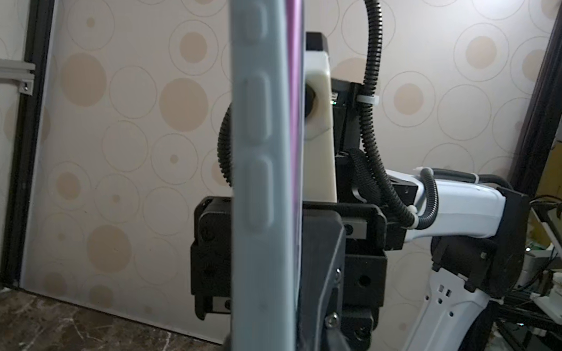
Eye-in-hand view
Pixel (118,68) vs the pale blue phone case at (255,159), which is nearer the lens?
pale blue phone case at (255,159)
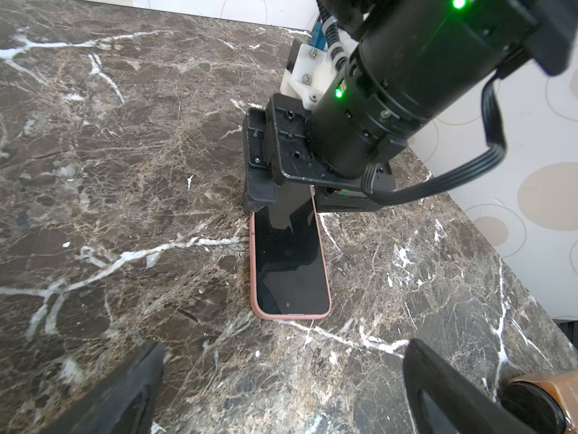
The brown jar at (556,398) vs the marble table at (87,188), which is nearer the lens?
marble table
